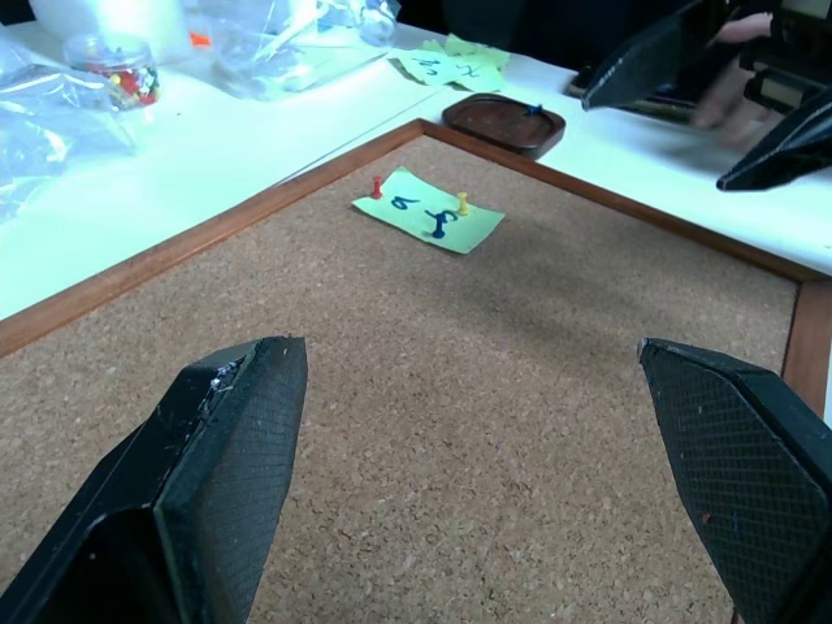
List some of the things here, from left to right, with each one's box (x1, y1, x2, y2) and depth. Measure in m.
- cork board: [0, 135, 798, 624], 0.193 m
- clear plastic bag: [0, 25, 134, 222], 0.322 m
- clear plastic jar: [64, 34, 159, 110], 0.387 m
- clear plastic bag: [200, 0, 400, 100], 0.418 m
- green sticky note: [354, 168, 504, 254], 0.311 m
- green sticky note: [395, 49, 459, 86], 0.525 m
- brown wooden tray: [443, 94, 566, 160], 0.414 m
- green sticky note: [445, 34, 510, 72], 0.569 m
- green sticky note: [454, 55, 506, 92], 0.526 m

